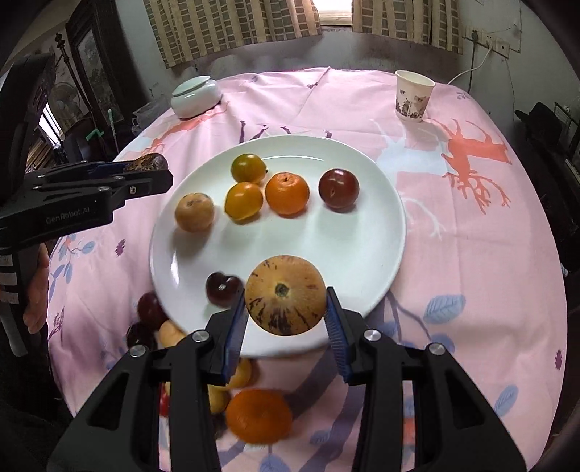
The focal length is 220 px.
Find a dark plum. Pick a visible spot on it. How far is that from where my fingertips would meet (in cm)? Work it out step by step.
Where the fingertips would meet: pixel (288, 298), depth ≈ 12.9 cm
Dark plum: pixel (339, 189), depth ≈ 20.4 cm
Ahead = object depth - fingertip depth = 20.4 - 12.9 = 7.5 cm
Right of the fingertips ≈ 4.8 cm
Down from the fingertips ≈ -8.2 cm
Total distance = √(ahead² + right² + down²) = √(7.5² + 4.8² + (-8.2)²) = 12.1 cm
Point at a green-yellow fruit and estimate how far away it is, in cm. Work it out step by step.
Pixel: (247, 168)
Opposite edges: (231, 167), (267, 169)
Apparent span = √((267 - 231)² + (169 - 167)²) = 36 px
Physical span ≈ 4.2 cm
Distance = focal length · physical span / apparent span = 220 · 4.2 / 36 = 25.7 cm
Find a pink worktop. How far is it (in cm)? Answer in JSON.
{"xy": [471, 236], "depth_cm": 17.6}
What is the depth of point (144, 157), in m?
0.152
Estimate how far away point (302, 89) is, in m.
0.437
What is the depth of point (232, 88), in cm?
53.3
